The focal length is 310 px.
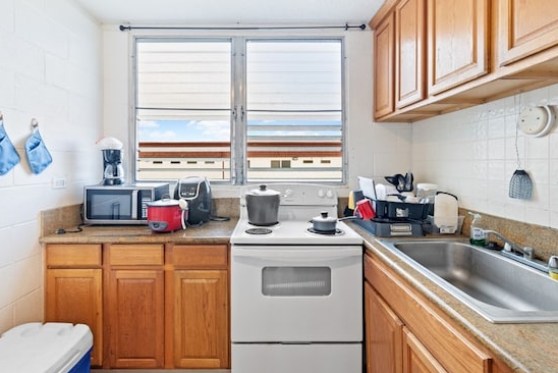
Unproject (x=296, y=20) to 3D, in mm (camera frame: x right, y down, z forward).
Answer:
(135, -1289, 2350)

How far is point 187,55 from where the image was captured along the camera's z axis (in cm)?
245

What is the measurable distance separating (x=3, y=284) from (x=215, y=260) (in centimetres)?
105

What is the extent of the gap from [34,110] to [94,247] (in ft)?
2.74

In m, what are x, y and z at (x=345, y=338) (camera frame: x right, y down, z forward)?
(0.36, 0.83, 1.72)

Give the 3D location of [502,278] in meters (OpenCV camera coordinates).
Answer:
(0.97, 0.40, 1.39)

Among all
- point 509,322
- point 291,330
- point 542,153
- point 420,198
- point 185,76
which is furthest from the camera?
point 185,76

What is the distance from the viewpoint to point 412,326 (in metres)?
1.18

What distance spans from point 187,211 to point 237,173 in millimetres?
585

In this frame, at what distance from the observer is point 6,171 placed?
4.76 feet

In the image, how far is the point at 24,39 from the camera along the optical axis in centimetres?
156

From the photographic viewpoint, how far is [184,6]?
210 cm

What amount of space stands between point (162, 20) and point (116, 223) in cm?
158

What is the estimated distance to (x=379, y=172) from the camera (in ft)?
8.15

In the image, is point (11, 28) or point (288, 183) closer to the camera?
point (11, 28)

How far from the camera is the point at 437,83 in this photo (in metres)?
1.52

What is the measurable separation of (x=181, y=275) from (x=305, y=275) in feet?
2.36

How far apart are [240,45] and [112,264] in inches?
72.9

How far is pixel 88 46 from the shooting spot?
2.15 meters

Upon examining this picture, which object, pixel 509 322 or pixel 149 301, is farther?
pixel 149 301

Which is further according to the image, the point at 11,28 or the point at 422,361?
the point at 11,28

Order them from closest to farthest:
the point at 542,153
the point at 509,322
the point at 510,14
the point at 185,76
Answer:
the point at 509,322 → the point at 510,14 → the point at 542,153 → the point at 185,76

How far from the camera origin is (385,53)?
2.15m
